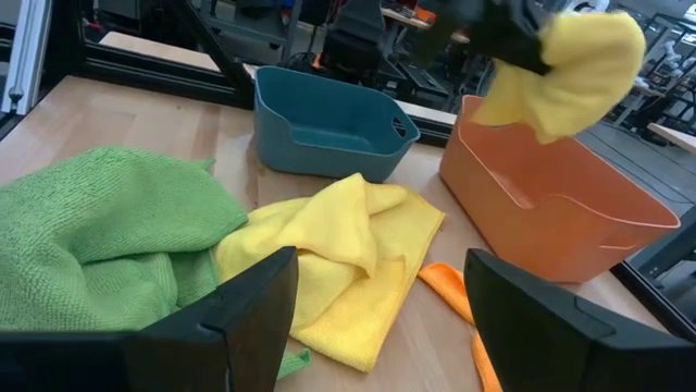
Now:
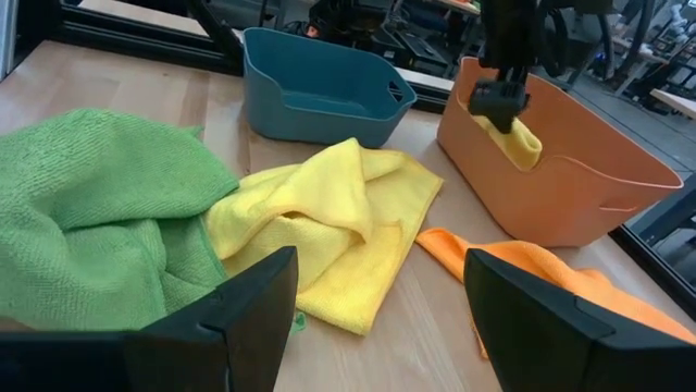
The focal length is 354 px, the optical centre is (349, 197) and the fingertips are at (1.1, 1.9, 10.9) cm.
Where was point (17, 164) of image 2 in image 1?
[43, 202]
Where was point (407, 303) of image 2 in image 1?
[409, 338]
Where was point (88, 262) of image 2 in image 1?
[104, 297]
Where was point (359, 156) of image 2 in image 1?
[364, 191]
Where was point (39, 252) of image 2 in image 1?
[60, 288]
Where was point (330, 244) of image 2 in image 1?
[335, 280]
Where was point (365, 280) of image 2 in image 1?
[369, 315]
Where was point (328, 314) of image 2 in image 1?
[333, 350]
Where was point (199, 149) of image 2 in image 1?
[211, 184]
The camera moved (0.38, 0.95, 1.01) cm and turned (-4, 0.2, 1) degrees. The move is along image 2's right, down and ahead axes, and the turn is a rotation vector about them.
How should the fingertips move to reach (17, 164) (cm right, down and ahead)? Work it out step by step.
Same point in image 1: (43, 202)
Lens distortion: small
Corrected for the turn = (43, 202) rotated by (4, -0.2, -1) degrees = (40, 183)
Disparity in x = 40 − 17 = 23 px
Pixels from centre = 40 − 349 = -309 px
Depth = (focal length × move right − pixels from centre × move ahead) / disparity = (354 × 0.38 − (-309) × 1.01) / 23 = (134.52 − (-312.09)) / 23 = 446.61 / 23 = 19.4 cm
Right of the camera ≈ -18.4 cm
Down from the camera ≈ -1.8 cm
From the fingertips = (right, down, depth) − fingertips = (-18.4, -1.8, 19.4) − (1.1, 1.9, 10.9) = (-19.5, -3.7, 8.5) cm
Between the fingers? no
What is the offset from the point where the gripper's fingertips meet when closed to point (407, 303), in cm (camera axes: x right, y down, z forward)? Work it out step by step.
Same point in image 1: (409, 338)
Lens distortion: small
Corrected for the turn = (409, 338) rotated by (4, -0.2, -1) degrees = (408, 309)
Disparity in y = 309 − 303 = 6 px, too small to triangulate
Depth ≈ 29.0 cm
Right of the camera = (x − centre x) × depth / focal length = (407 − 349) × 29.0 / 354 = 4.8 cm
Down from the camera = (y − centre y) × depth / focal length = (303 − 197) × 29.0 / 354 = 8.7 cm
From the fingertips = (right, down, depth) − fingertips = (4.8, 8.7, 29.0) − (1.1, 1.9, 10.9) = (3.7, 6.8, 18.1) cm
Between the fingers? no
